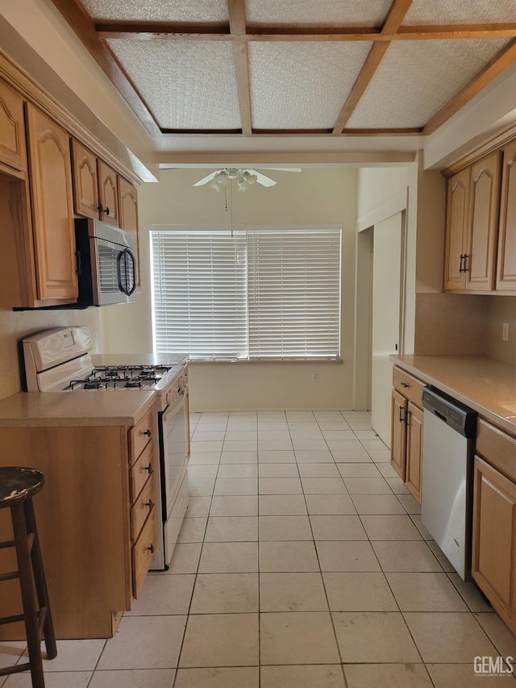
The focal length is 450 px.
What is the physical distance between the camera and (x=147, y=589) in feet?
7.32

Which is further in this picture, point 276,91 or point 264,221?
point 264,221

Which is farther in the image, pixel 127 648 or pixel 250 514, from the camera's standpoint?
pixel 250 514

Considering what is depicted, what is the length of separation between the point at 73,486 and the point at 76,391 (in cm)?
56

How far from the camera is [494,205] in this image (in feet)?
8.46

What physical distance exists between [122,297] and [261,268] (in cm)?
260

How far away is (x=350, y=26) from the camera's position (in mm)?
1700

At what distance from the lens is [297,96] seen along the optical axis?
2.27 metres

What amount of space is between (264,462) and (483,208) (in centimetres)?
249

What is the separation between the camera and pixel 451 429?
2.22m

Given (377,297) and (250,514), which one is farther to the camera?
(377,297)

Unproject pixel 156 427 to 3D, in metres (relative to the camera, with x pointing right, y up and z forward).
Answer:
(-0.52, -0.43, 2.28)

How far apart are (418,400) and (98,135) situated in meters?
2.38

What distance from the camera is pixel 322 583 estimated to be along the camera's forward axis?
2.25 meters

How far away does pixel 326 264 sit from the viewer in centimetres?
511

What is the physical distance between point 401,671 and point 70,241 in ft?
7.73

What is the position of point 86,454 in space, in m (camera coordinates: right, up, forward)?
(-0.71, -0.45, 1.84)

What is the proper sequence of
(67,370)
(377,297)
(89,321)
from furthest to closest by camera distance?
(377,297)
(89,321)
(67,370)

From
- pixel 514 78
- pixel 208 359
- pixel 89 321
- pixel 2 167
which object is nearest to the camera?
pixel 2 167

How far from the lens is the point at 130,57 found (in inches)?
75.0

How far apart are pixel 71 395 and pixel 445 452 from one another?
191cm

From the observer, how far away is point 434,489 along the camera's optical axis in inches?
96.8

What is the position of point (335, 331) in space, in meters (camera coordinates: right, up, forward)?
(0.91, 0.14, 5.22)
